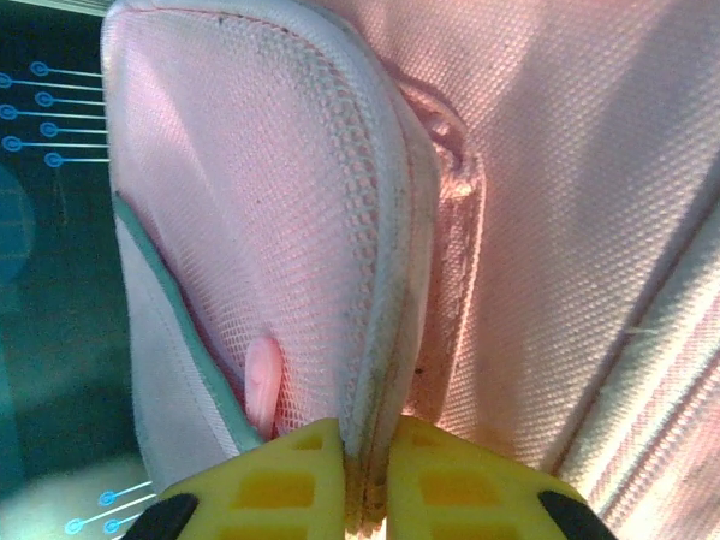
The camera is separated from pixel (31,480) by 21.6in.
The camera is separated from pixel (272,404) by 4.3in.
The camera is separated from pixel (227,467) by 2.8in.
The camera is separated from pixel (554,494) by 2.4in.
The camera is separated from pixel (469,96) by 3.1in.
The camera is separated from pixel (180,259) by 6.3in.
